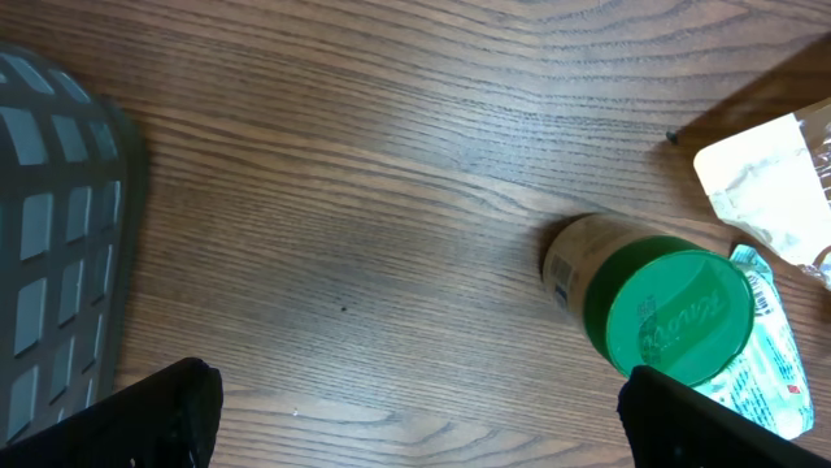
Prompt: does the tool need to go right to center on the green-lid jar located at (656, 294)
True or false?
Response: True

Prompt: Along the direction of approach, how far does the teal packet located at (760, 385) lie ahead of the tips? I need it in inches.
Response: Approximately 4.5 inches.

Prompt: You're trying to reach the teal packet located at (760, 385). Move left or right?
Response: The teal packet located at (760, 385)? right.

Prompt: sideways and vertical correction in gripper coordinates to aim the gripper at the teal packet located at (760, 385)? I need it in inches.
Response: Go 8.1 inches right and 4.6 inches down.

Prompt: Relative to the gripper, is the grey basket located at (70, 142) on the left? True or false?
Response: True

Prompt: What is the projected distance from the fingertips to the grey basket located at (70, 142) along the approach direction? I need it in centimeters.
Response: About 8.7 centimeters.

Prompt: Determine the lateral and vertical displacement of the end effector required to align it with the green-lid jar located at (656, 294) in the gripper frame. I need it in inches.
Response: Move 4.0 inches right and 1.1 inches down.

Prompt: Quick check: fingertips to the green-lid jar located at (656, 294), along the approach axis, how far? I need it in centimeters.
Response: Approximately 7.7 centimeters.

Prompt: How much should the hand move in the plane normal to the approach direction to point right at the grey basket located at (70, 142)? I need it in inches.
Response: It's 5.2 inches left and 1.3 inches up.

